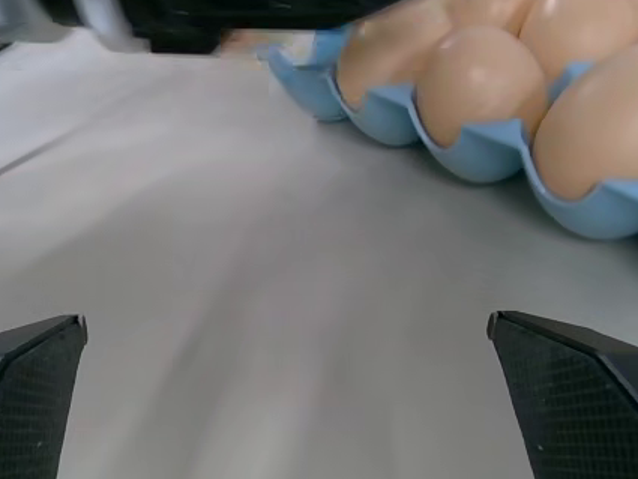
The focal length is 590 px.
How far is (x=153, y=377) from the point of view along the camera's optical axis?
0.168 m

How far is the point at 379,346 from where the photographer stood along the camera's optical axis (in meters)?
0.169

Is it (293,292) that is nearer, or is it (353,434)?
(353,434)

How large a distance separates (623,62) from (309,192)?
0.113 m

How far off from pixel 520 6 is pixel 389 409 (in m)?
0.171

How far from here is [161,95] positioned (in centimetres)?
34.2

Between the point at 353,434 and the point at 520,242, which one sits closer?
the point at 353,434

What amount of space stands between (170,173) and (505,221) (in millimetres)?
144

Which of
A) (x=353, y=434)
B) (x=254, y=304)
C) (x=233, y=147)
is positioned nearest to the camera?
(x=353, y=434)

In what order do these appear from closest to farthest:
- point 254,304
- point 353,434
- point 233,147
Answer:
point 353,434, point 254,304, point 233,147

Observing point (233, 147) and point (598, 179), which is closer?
point (598, 179)

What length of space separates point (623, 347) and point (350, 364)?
93 mm

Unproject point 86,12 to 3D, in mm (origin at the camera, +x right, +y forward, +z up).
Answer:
(-83, 210, 81)

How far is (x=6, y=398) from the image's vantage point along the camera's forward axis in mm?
66

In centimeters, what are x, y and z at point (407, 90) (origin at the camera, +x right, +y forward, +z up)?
(3.1, 21.6, 5.2)

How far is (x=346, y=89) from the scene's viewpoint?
240 mm

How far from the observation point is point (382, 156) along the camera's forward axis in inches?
10.12

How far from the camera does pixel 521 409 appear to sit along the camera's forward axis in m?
0.095

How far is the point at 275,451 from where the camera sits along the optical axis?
145 millimetres

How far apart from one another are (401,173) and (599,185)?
0.091 meters

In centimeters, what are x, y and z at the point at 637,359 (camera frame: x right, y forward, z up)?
(4.0, 7.7, -1.5)

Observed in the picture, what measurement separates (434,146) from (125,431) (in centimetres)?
13.6

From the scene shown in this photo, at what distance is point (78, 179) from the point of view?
27.3cm
